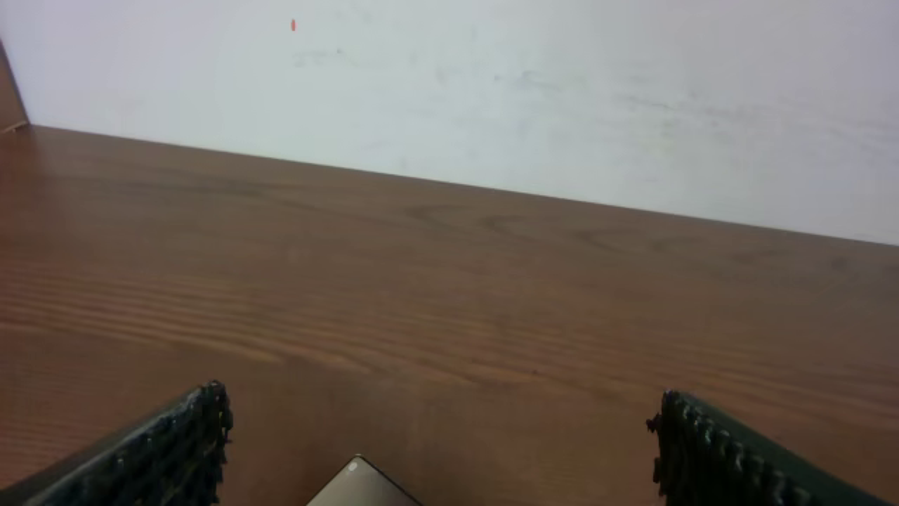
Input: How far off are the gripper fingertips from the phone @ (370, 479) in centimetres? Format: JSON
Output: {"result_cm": 17.1}
